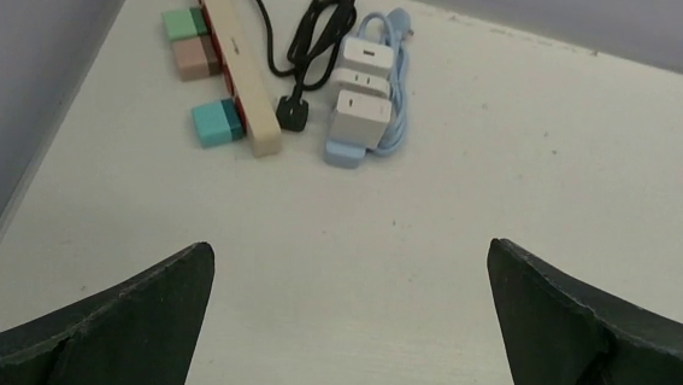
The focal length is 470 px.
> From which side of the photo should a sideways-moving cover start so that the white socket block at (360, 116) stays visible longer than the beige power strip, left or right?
left
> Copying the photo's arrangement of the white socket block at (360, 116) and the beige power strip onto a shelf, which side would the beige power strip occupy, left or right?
left
